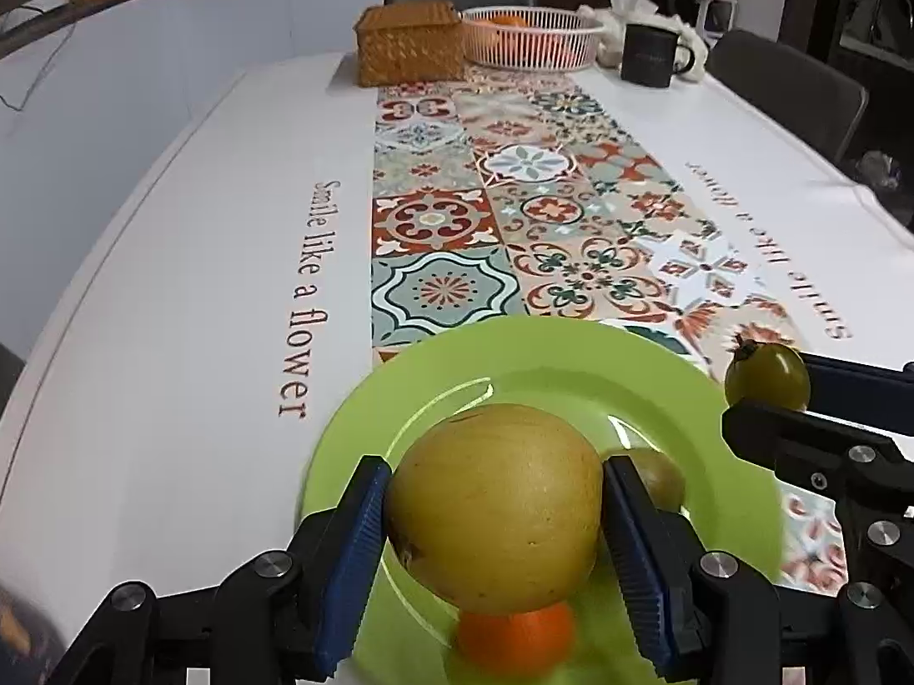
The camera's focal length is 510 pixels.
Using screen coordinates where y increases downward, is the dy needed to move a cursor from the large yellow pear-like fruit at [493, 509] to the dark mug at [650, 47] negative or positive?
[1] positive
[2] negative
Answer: [2] negative
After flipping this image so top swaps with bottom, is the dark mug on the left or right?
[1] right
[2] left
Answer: [1] right
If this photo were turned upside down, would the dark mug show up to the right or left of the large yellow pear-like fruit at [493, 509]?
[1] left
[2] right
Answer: [1] left
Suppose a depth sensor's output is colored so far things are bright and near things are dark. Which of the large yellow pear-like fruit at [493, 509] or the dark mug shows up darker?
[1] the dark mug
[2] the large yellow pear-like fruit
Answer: [2] the large yellow pear-like fruit
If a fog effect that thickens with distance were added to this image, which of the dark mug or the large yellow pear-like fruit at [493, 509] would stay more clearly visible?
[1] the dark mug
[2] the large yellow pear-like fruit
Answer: [2] the large yellow pear-like fruit
